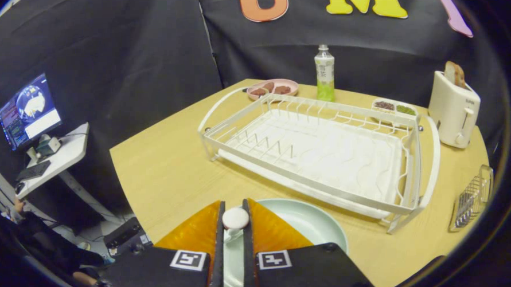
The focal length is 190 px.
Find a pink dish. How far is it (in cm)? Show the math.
Location: (272, 88)
Opposite edges: (245, 92), (298, 85)
Size in the image = √((298 − 245)² + (92 − 85)²) = 53 px
Real size ≈ 22.8 cm
Depth = focal length × real size / size in the image = 190 × 22.8 / 53 = 81.7 cm
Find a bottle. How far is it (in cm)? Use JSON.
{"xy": [324, 73], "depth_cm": 49.4}
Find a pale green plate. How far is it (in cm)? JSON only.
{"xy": [317, 222], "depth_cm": 21.5}
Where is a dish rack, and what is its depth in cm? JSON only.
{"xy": [323, 153], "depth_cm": 35.3}
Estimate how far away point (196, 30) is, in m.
0.897
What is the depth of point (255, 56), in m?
0.900
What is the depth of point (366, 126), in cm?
41.9
